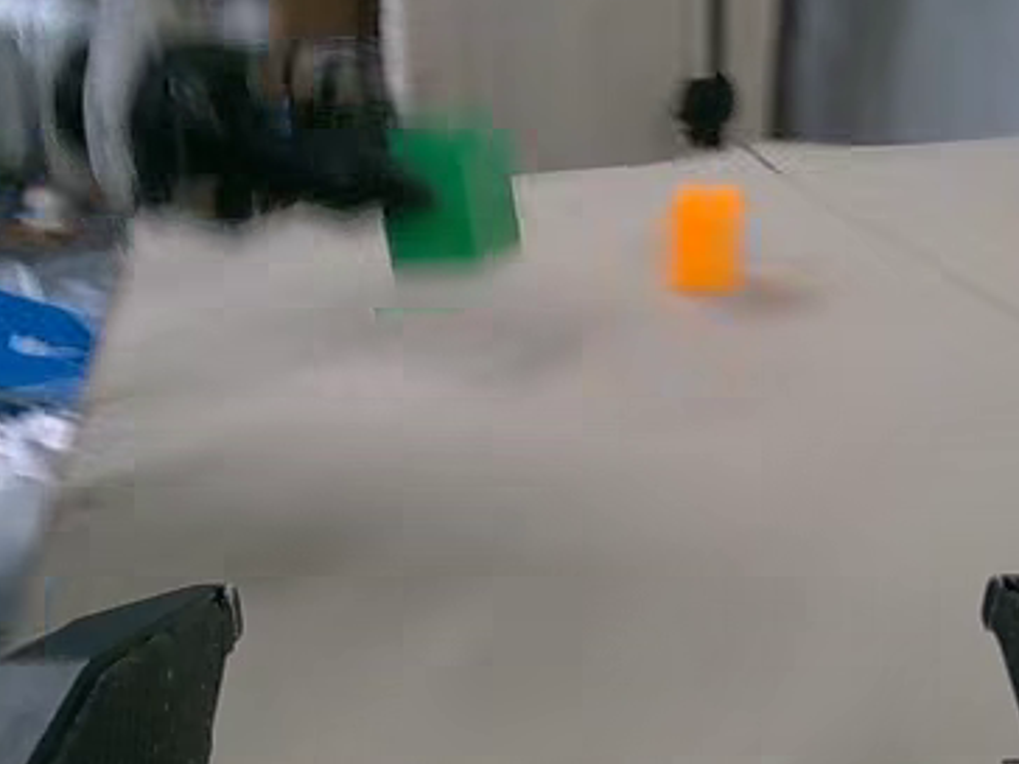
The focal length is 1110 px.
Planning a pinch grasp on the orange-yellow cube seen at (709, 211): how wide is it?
3.4 cm

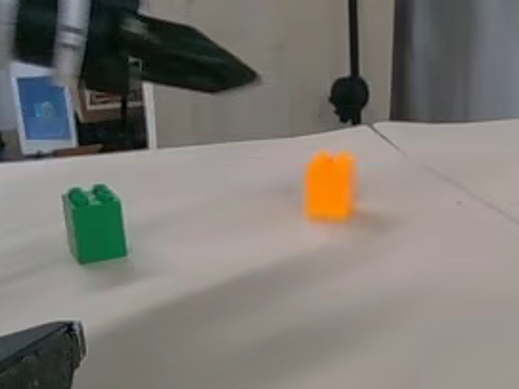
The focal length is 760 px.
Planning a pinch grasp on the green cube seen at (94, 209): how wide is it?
3.5 cm

